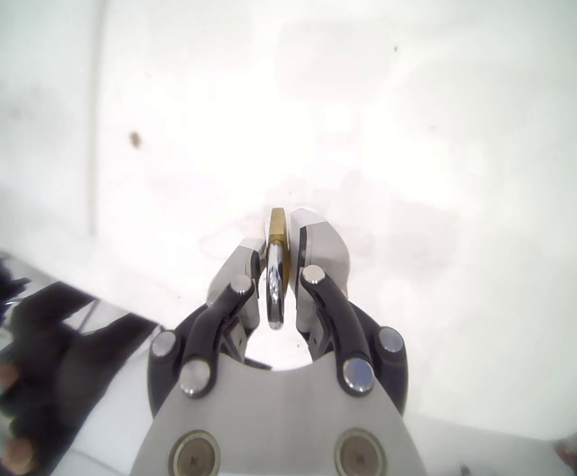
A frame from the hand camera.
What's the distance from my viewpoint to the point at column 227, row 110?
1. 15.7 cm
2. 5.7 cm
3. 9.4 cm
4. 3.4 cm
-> 1
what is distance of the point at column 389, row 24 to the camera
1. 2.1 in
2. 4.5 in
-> 2
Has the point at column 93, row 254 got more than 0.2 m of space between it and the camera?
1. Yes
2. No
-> 1
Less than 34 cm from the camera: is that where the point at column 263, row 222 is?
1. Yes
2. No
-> 1
